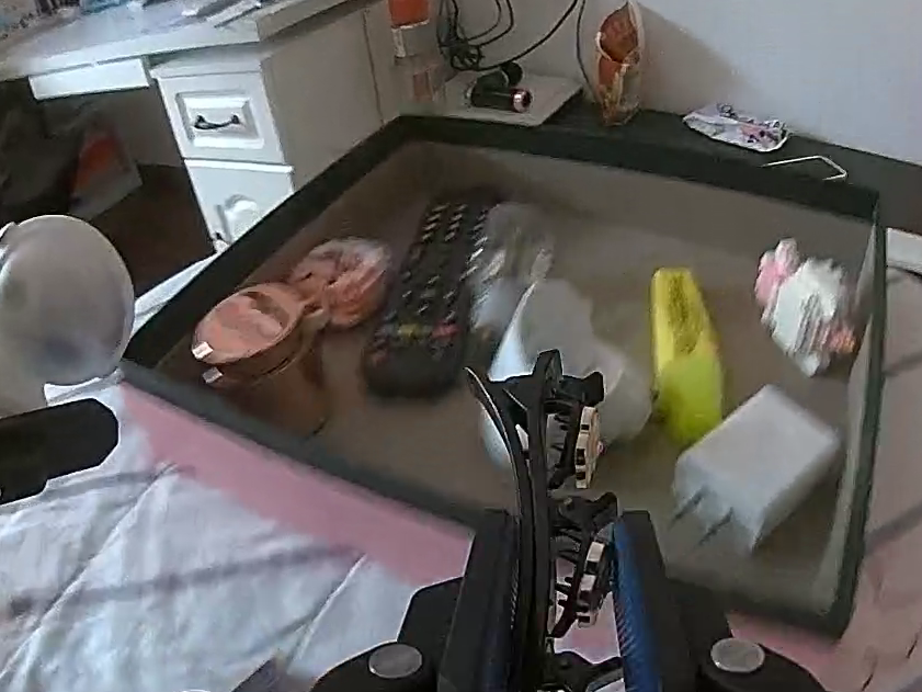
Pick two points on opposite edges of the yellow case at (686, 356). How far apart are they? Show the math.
True span ≈ 2.9 cm
Edges: (651, 359), (720, 355)
Apparent span = √((720 - 651)² + (359 - 355)²) = 69 px
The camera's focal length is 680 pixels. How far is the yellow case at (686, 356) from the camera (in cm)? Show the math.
Depth = focal length × true span / apparent span = 680 × 2.9 / 69 = 28.6 cm
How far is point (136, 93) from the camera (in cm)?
183.3
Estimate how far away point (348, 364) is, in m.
0.296
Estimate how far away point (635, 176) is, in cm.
34.7
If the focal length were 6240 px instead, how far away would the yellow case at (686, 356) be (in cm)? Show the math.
Depth = focal length × true span / apparent span = 6240 × 2.9 / 69 = 262.3 cm
